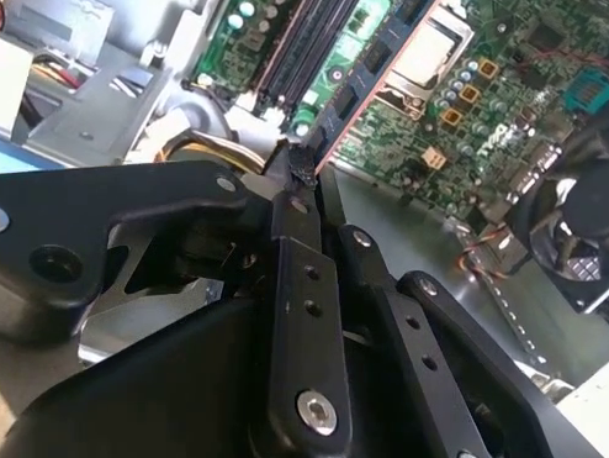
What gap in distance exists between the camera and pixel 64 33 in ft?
0.80

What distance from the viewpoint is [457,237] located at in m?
0.37

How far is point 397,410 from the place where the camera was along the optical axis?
0.255ft

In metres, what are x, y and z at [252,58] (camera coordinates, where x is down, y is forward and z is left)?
(-0.107, 0.300, 0.033)

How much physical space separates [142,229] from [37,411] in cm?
4.1

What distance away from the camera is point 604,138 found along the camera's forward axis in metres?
0.28

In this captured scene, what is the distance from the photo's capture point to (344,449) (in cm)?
6.2

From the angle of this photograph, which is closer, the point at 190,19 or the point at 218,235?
the point at 218,235

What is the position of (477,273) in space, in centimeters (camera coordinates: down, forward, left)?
(2.9, 32.7, -11.4)

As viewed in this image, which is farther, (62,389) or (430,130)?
(430,130)

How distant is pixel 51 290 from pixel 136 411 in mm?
20

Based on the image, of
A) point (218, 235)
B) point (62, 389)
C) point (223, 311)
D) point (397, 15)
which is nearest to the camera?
point (62, 389)

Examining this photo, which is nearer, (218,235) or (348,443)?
(348,443)

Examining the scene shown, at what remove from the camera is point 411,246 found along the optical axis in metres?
0.31

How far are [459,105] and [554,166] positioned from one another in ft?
0.23

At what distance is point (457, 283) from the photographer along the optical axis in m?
0.30

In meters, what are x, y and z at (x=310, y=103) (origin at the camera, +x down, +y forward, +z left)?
(-0.084, 0.320, -0.004)

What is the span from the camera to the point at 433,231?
357 millimetres

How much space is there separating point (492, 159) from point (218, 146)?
0.644 ft

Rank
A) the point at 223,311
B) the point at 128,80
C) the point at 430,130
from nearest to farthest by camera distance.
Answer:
the point at 223,311 → the point at 128,80 → the point at 430,130

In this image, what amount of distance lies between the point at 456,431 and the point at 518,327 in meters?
0.25

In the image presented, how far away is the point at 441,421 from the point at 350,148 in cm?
28.1

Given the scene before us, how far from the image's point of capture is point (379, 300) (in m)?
0.10
